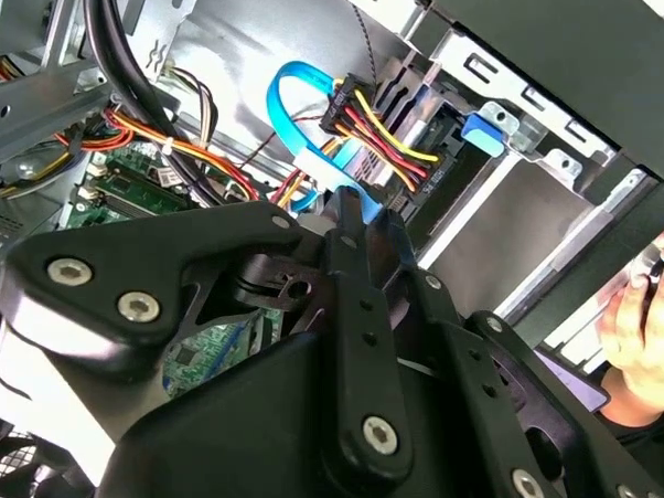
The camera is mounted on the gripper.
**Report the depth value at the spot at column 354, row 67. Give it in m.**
The camera is 0.30 m from the spot at column 354, row 67.

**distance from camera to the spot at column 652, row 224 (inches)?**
Close to 7 in.

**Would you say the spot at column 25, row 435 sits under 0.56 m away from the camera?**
Yes

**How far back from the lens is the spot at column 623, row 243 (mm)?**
That's 177 mm.

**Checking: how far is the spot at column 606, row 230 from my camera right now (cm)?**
Roughly 18 cm.

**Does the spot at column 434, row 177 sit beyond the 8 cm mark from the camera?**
Yes

